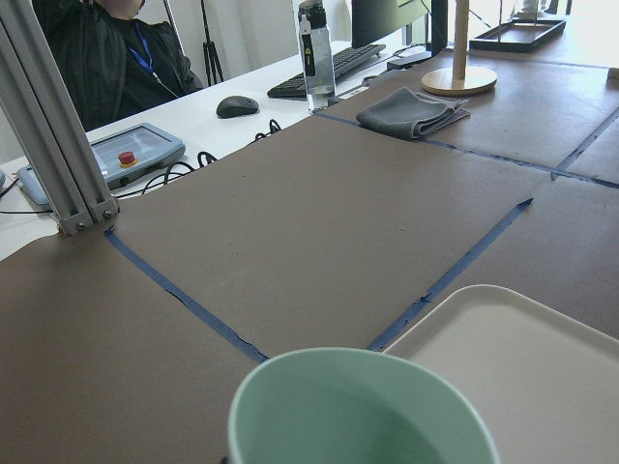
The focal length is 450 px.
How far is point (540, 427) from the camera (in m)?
0.266
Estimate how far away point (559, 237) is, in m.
0.414
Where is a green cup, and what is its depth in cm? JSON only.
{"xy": [316, 405], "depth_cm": 17.7}
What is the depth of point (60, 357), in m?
0.372
